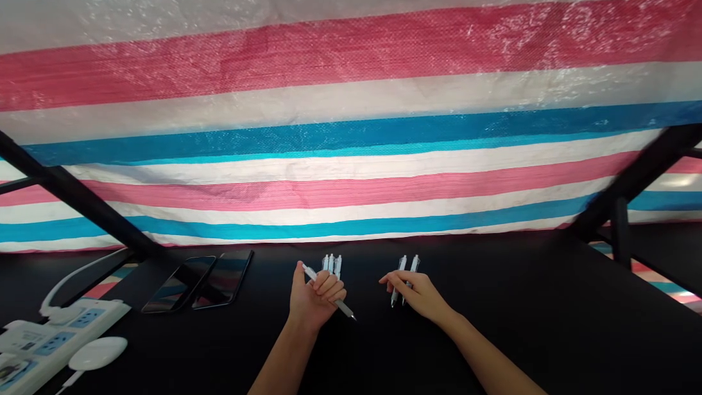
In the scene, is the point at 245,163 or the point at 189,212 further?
the point at 189,212

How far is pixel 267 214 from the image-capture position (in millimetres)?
409

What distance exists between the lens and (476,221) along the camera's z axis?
0.462 metres

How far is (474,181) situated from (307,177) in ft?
0.981

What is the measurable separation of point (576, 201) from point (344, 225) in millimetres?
549

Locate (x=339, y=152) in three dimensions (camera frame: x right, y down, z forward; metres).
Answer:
(-0.018, -0.094, 0.317)

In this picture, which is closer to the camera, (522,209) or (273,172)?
(273,172)

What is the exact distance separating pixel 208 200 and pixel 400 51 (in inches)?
16.87

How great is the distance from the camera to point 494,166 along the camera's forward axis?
335 millimetres

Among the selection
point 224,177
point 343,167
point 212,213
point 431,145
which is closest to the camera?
point 431,145

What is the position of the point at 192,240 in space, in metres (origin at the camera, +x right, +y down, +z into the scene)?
(-0.406, 0.146, 0.538)

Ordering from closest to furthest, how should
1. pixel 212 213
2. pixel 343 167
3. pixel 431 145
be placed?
1. pixel 431 145
2. pixel 343 167
3. pixel 212 213

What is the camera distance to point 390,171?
33.7 centimetres

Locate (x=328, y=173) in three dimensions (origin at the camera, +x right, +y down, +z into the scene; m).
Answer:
(-0.038, -0.054, 0.349)

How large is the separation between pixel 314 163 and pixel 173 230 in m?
0.457

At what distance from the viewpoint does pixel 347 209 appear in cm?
40.0

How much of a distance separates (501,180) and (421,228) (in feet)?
0.679

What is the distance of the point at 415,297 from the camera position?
1.034ft

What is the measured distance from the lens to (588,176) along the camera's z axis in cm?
38.7

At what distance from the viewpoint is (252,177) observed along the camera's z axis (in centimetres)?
37.4

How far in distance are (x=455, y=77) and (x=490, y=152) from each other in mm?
157

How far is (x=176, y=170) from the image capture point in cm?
39.1
